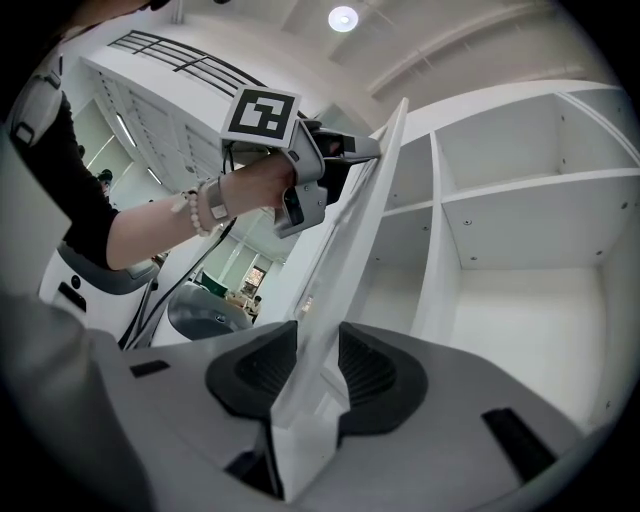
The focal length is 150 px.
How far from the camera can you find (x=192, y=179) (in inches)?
108.94

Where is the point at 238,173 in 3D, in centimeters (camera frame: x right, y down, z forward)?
(-9.1, -8.5, 14.5)

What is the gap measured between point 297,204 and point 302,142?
0.063 m

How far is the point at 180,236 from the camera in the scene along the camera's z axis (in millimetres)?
141

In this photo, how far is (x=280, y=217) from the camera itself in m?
0.181

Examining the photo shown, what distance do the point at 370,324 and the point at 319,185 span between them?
439 millimetres

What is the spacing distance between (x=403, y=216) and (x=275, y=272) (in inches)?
236.12

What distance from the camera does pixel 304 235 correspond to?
1.582 metres

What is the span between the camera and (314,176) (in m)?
0.142

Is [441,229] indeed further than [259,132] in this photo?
Yes

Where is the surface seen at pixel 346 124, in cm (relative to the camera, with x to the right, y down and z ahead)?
(57.7, -278.1, 276.7)

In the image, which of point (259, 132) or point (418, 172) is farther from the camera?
point (418, 172)

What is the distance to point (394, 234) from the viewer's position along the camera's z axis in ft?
1.115

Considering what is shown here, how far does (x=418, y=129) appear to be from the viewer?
0.873 metres

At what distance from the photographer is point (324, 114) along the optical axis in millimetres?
2514

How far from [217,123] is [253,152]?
1.945 m

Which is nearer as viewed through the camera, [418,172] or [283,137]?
[283,137]

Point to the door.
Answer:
[351,249]
